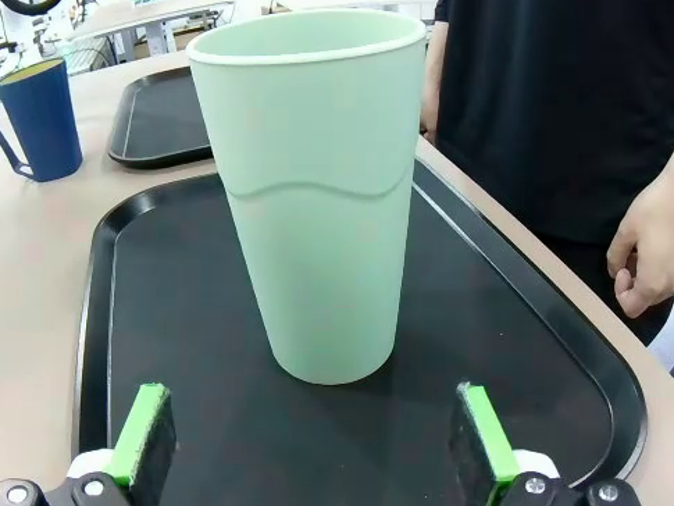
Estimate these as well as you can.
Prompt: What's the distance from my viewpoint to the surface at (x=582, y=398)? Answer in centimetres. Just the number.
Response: 22.5

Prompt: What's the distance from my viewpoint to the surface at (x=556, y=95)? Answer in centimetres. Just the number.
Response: 41.3

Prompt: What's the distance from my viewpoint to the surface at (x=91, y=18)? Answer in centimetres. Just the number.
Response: 176.8

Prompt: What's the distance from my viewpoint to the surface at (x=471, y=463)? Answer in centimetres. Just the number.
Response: 11.8

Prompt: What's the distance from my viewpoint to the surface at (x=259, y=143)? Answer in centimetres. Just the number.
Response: 16.1

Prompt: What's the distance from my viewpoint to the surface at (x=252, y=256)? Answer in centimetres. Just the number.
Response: 20.9

